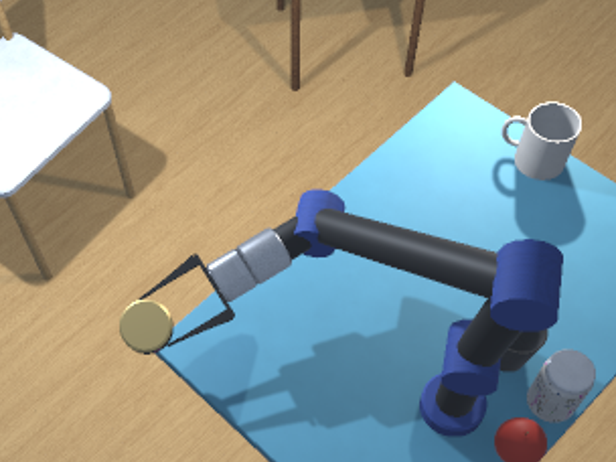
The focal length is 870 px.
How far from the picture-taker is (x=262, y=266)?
138.5cm

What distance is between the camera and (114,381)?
240.2 centimetres

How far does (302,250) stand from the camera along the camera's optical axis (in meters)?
1.417

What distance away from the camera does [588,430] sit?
235.9cm

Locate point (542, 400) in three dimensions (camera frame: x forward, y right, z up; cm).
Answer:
(136.0, 35.3, -25.8)

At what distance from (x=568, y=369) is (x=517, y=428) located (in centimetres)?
11.3

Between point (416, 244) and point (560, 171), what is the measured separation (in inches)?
22.16

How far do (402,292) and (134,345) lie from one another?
47.3 cm

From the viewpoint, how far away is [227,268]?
138.8 centimetres

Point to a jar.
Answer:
(562, 386)

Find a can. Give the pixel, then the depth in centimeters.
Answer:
(146, 327), 136.1 centimeters

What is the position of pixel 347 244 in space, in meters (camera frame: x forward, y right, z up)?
(1.328, 0.058, -0.021)

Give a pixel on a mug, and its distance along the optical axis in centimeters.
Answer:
[537, 150], 160.7 centimeters

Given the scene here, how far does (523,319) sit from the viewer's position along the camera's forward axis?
3.481ft

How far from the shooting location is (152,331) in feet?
4.460

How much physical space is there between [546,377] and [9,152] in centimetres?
153.6

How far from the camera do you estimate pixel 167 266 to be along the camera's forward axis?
8.586ft
